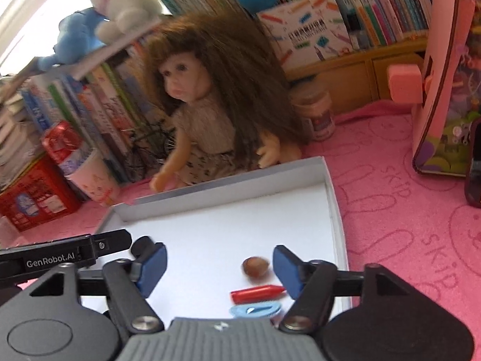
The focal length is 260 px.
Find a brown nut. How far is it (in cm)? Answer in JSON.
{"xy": [256, 266], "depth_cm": 20.9}
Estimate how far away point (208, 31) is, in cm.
24.7
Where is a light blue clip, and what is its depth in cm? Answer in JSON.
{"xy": [253, 311], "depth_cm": 17.9}
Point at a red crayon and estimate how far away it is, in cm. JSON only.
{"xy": [257, 293], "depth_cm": 19.0}
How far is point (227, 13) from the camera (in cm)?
27.6
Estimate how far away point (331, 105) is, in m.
0.348
